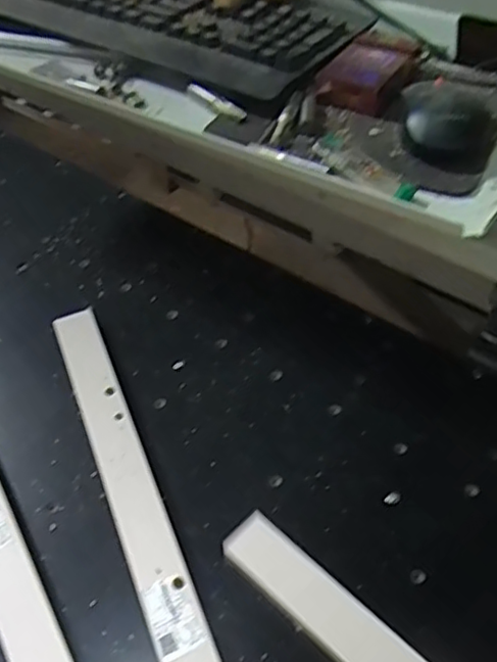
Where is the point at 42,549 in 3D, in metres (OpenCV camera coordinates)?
(-0.177, 0.187, 0.532)

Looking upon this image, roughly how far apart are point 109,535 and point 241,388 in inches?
7.54

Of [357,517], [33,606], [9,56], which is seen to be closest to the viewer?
[33,606]

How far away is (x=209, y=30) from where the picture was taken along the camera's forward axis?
0.576 meters

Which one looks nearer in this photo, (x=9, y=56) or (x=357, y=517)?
(x=357, y=517)

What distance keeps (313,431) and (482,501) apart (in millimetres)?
157

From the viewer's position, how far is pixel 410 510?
54.8 cm

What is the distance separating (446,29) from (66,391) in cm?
48.3

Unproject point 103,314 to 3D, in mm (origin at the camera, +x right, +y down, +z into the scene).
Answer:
(-158, -17, 694)

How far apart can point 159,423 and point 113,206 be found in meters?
0.337

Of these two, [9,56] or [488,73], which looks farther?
[9,56]

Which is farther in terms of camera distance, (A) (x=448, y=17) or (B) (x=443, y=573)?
(A) (x=448, y=17)

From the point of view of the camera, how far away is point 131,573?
500 millimetres

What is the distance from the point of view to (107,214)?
2.661ft

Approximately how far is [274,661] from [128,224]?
53.4cm

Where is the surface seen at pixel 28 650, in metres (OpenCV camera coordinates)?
(-0.163, 0.236, 0.455)

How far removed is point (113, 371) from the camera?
0.634 metres

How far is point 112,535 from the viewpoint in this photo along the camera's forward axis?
533 millimetres

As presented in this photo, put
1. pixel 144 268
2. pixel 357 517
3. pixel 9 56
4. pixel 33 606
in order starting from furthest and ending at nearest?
1. pixel 144 268
2. pixel 9 56
3. pixel 357 517
4. pixel 33 606

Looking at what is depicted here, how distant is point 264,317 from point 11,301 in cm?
29.1

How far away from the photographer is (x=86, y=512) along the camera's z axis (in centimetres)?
54.9

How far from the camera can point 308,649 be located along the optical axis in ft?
1.546

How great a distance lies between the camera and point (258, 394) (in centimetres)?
63.0
